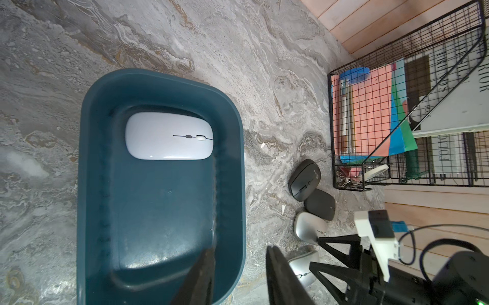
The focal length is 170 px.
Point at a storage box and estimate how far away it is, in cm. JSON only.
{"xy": [92, 158], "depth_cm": 15.9}
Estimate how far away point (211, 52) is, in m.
0.285
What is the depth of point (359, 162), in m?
0.458
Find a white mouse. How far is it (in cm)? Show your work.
Position in the image: (169, 135)
Edge pixels: (169, 113), (169, 159)
Size in pixels = 159 - 113 = 46 px
Real size ≈ 5.6 cm
Distance = focal length × real size / size in pixels = 170 × 5.6 / 46 = 20.7 cm
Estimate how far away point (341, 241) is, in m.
0.342
